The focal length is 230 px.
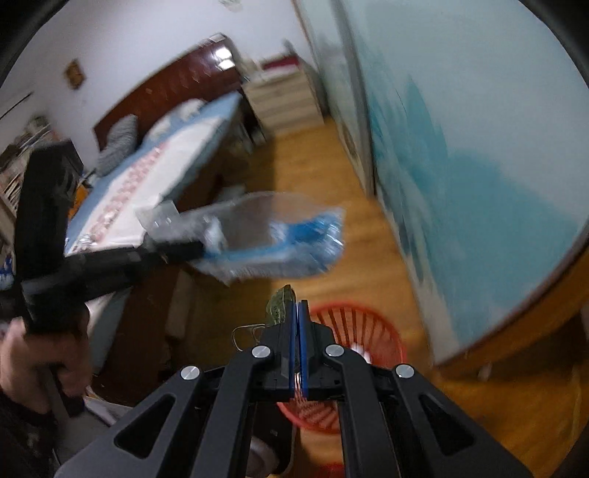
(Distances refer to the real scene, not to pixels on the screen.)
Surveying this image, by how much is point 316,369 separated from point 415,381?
1.37 inches

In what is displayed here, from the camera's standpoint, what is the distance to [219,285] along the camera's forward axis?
3.159ft

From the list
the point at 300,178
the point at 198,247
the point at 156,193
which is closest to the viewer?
the point at 198,247

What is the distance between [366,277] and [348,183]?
0.545m

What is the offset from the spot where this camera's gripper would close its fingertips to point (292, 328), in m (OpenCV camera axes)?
(-0.003, -0.004, -0.036)

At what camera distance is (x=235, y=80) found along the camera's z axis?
1410 mm

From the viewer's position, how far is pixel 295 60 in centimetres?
131.6

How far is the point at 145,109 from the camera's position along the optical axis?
1.453m

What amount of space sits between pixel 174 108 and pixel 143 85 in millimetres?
493

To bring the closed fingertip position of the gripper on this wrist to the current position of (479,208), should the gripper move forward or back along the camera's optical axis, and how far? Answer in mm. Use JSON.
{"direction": "forward", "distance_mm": 107}

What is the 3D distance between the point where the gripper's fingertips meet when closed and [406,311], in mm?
669

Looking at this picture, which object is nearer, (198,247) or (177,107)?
(198,247)

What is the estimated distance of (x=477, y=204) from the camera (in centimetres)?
23.9

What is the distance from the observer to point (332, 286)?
0.803 m

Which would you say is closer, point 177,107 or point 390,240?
point 390,240

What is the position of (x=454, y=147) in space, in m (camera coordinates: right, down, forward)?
(0.234, -0.155, 0.249)

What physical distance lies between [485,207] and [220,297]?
94.3 cm

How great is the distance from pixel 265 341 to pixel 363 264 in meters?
0.777

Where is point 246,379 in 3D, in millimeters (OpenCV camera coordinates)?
(-15, 40, 62)

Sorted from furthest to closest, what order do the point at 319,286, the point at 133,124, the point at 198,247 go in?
the point at 133,124
the point at 319,286
the point at 198,247

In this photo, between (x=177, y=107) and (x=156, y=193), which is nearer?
(x=156, y=193)

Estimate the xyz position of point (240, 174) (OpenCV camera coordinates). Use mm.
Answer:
(-384, -539, 1480)

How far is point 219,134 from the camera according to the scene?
0.956 meters

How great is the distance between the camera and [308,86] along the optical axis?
1.381 meters

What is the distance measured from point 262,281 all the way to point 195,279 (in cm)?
37.5

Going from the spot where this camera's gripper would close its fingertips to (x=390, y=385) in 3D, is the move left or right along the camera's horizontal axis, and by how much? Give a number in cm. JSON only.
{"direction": "right", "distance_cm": 3.1}

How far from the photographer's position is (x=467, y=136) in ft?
0.680
